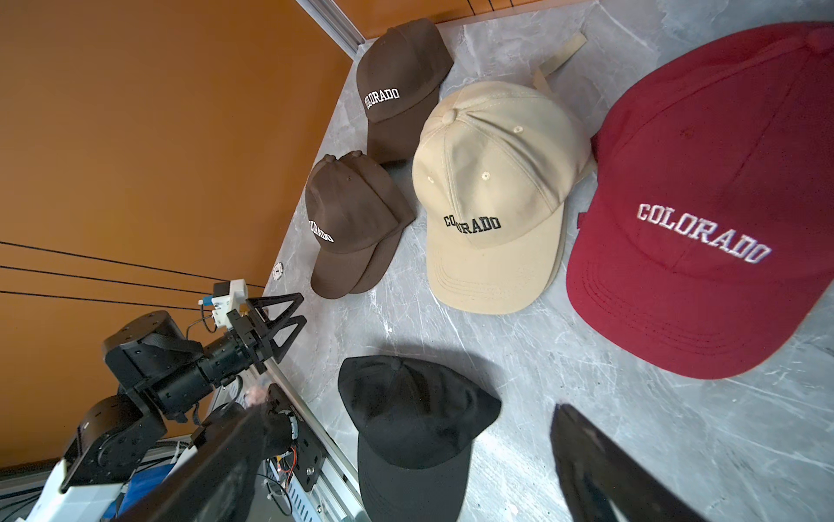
If x increases rightward in the image, is the image x of the red cap at (702, 265) minus the image x of the brown cap at (404, 68) positive or negative?
Positive.
If fog creeps into the image from the top edge, which of the beige cap at (502, 158) or the brown cap at (404, 68) is swallowed first?
The brown cap.
If this photo were converted to a disparity image with closer points shown lighter, which would be darker, the brown cap at (404, 68) or the red cap at (702, 265)?
The brown cap.
Turned a quarter turn clockwise, would the beige cap at (502, 158) sit above the red cap at (702, 265) in the picture?
Yes.
Which of the brown cap at (404, 68) or the beige cap at (502, 158) could the wrist camera touch with a longer straight move?
The brown cap.
Starting a slow upward pan at the bottom of the picture, which would a viewer see before the other: the brown cap at (404, 68) or the beige cap at (502, 158)?
The beige cap.
